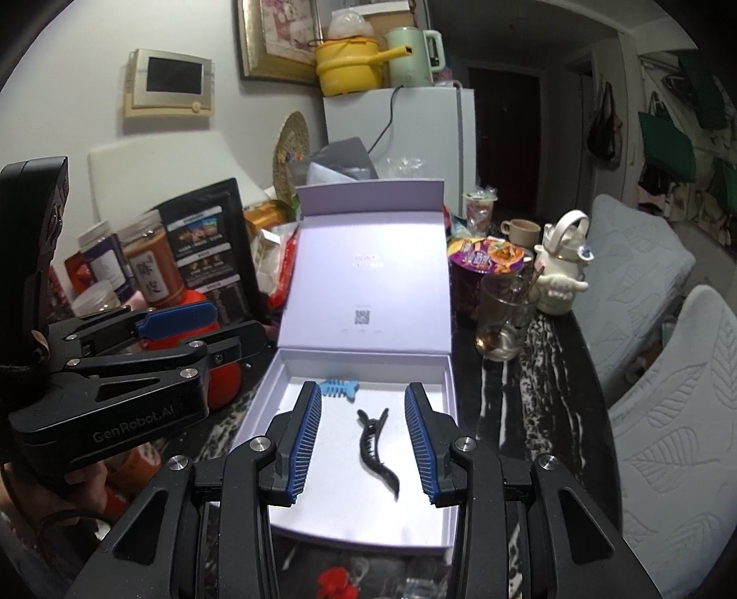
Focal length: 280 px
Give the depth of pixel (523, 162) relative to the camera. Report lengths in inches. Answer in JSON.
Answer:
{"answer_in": 108.7}
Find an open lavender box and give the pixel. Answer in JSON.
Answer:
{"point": [449, 396]}
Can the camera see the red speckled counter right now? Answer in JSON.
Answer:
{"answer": false}
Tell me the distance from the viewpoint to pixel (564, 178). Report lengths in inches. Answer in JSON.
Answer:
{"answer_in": 88.3}
